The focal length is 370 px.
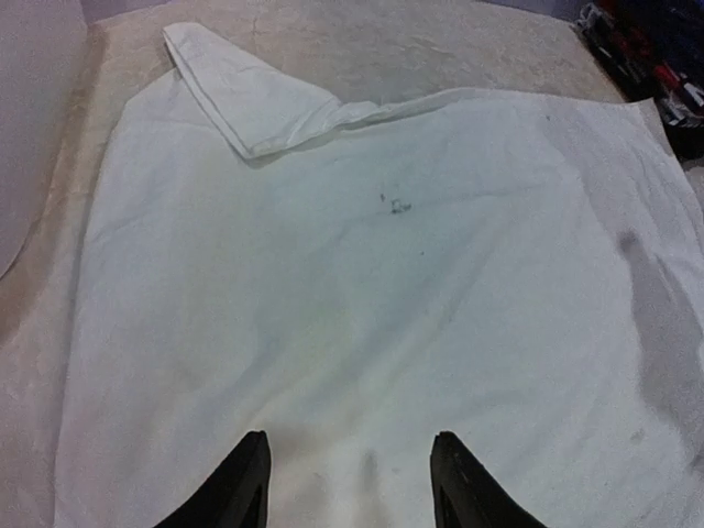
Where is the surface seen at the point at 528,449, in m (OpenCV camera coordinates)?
(0.112, 0.119, 0.194)

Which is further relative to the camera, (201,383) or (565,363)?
(565,363)

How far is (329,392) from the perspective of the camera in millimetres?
192

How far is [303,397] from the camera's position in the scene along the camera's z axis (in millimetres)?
189

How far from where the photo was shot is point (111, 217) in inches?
8.09

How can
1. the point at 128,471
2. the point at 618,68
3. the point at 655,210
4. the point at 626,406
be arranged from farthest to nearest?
the point at 618,68 → the point at 655,210 → the point at 626,406 → the point at 128,471

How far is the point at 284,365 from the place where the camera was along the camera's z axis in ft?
0.636

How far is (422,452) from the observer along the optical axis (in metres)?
0.186

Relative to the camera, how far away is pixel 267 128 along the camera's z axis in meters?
0.248

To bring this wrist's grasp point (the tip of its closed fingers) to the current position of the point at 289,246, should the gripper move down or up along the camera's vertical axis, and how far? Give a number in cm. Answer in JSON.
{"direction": "up", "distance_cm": 5.9}

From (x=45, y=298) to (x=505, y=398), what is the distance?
0.965 ft

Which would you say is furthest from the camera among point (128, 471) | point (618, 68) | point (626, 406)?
point (618, 68)

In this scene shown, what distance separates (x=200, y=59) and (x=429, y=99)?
0.198 metres

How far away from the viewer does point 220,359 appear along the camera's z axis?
18.9cm

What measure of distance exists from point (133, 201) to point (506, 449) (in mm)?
280

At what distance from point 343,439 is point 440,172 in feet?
0.623

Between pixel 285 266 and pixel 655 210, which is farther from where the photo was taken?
pixel 655 210

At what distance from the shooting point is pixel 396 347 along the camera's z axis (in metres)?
0.208

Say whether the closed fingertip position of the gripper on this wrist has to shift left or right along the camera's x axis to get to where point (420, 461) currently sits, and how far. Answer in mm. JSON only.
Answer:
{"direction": "right", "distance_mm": 39}

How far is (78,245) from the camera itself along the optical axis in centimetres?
19.8

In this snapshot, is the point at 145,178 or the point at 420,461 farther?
the point at 145,178

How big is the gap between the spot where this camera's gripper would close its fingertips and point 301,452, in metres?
0.100

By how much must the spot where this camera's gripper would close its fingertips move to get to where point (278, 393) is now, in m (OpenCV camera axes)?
(-0.038, 0.019, 0.095)

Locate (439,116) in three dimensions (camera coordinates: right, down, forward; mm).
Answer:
(74, -116, 285)

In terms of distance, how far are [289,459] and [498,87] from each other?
1.158ft

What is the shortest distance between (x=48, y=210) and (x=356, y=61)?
27.4 cm

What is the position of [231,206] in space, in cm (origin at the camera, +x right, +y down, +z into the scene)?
(-7.4, -3.2, 22.5)
